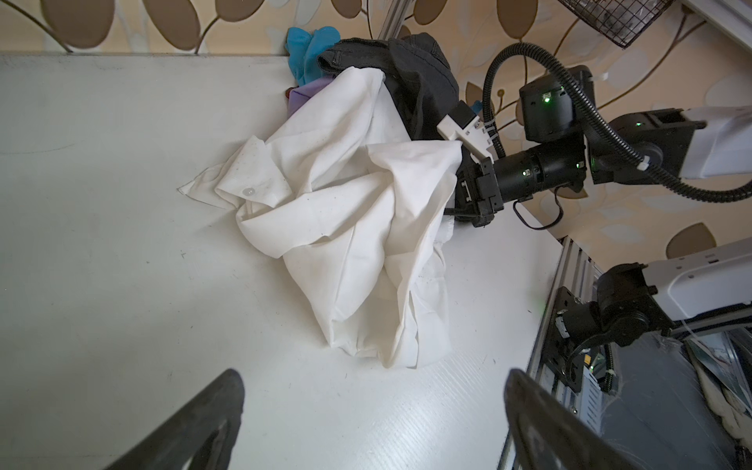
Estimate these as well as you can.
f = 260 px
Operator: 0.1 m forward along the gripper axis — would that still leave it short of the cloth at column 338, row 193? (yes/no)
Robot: Yes.
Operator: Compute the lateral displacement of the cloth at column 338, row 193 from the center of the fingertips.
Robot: 3.5 cm to the left.
